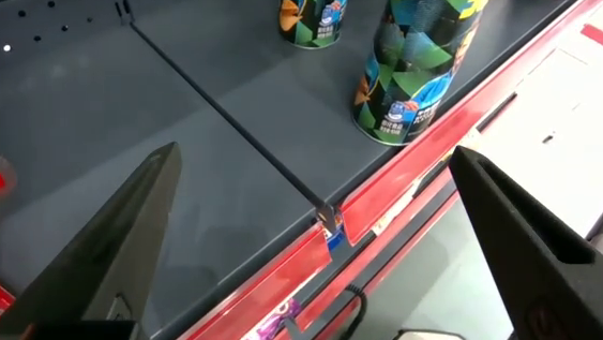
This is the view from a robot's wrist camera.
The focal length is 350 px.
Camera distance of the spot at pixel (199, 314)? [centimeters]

It's about 21.0 centimeters away.

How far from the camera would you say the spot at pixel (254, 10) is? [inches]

Approximately 15.7 inches.

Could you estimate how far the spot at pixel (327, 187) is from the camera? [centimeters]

26.8 centimeters, roughly.

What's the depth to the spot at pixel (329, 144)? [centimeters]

Estimated at 29.3 centimeters.

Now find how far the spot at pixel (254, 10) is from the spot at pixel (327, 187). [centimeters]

Straight line: 24.4 centimeters.

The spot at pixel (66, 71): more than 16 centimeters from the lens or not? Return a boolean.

true

